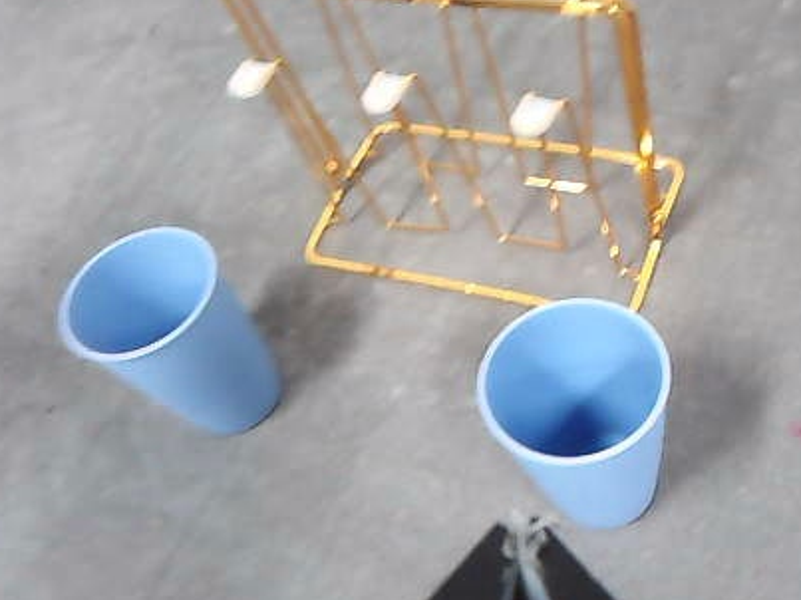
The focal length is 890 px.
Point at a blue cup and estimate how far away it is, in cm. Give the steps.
Location: (152, 312)
Endpoints: (144, 391), (218, 267)
Apparent size = √((218 - 144)² + (391 - 267)²) = 144 px
Actual size ≈ 7.6 cm
Depth = focal length · actual size / apparent size = 890 · 7.6 / 144 = 47.0 cm
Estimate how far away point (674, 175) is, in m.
0.570
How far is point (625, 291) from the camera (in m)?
0.533
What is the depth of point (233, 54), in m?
0.720
